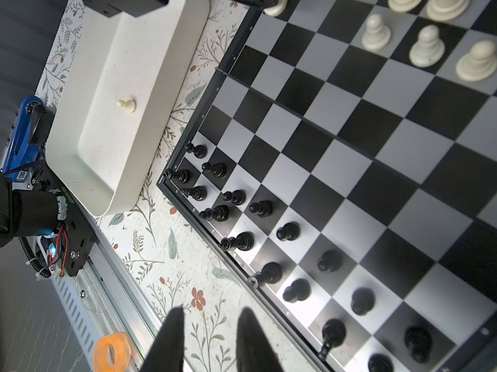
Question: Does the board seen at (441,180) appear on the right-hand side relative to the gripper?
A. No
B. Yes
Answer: B. Yes

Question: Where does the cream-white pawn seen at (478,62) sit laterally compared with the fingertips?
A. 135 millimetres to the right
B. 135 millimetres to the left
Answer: A. 135 millimetres to the right

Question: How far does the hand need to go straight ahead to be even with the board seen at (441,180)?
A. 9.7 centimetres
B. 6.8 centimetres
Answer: B. 6.8 centimetres

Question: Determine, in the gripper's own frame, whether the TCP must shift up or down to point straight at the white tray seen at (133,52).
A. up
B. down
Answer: A. up

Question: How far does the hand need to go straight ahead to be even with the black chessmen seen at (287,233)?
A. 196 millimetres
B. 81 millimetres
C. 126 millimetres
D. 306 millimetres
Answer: B. 81 millimetres

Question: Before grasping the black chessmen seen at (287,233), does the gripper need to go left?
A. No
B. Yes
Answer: A. No

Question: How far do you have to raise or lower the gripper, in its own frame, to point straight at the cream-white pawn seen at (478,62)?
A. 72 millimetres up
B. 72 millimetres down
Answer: A. 72 millimetres up

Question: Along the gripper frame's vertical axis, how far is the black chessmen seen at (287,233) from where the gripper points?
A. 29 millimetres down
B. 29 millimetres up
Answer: A. 29 millimetres down

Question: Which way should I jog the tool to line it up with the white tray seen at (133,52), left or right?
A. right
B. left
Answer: B. left

